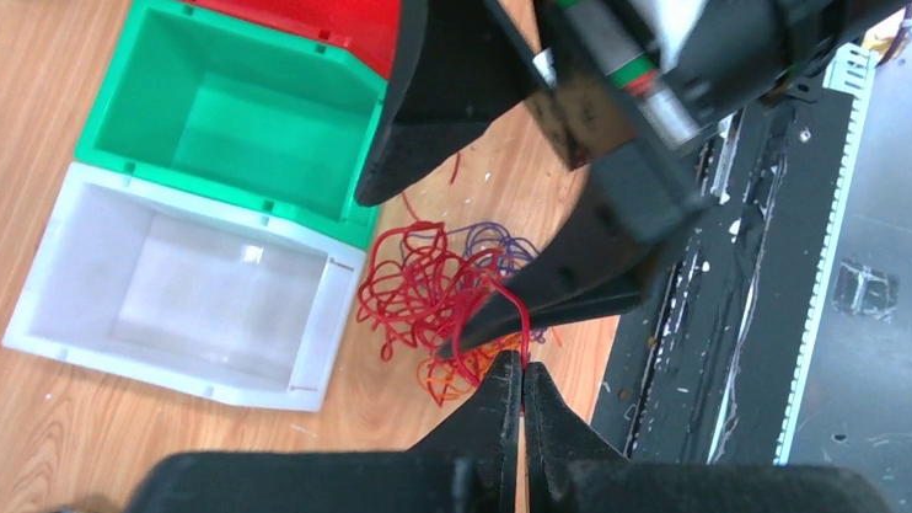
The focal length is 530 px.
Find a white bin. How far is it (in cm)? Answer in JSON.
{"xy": [187, 295], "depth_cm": 40.1}
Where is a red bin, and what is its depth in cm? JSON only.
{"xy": [353, 25], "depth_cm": 36.3}
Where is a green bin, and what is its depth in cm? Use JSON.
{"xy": [237, 107], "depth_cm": 41.7}
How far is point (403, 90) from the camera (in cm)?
17.2
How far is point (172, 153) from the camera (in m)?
0.406
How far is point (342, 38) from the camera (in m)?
0.352
